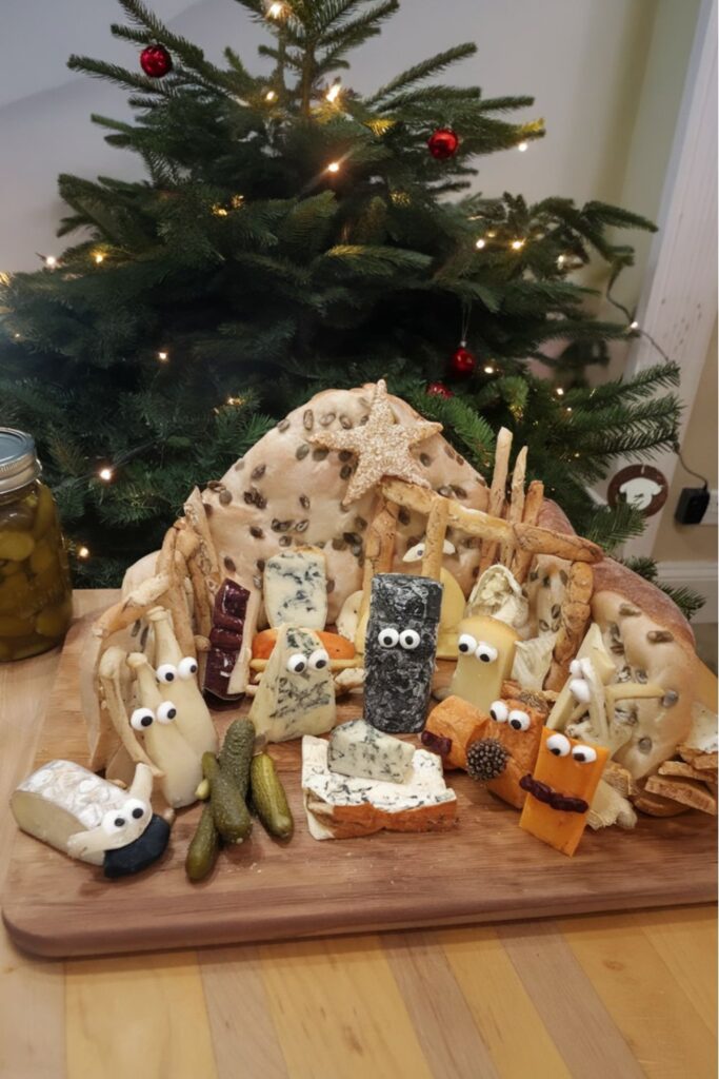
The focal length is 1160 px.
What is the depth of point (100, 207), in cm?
100.2
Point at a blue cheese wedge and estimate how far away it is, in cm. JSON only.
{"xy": [373, 798], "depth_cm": 68.5}
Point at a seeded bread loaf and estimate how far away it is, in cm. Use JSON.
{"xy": [317, 491], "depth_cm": 81.1}
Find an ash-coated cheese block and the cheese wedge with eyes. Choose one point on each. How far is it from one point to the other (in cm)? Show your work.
Ash-coated cheese block: pixel (400, 650), depth: about 73.6 cm
Cheese wedge with eyes: pixel (295, 688), depth: about 73.5 cm
Offset in the image plane: about 7.1 cm
Depth offset = 73.6 - 73.5 = 0.1 cm
Distance = sqrt(offset in the image plane^2 + depth offset^2) = sqrt(7.1^2 + 0.1^2) = 7.1 cm
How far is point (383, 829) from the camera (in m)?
0.687
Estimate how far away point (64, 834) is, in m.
0.655
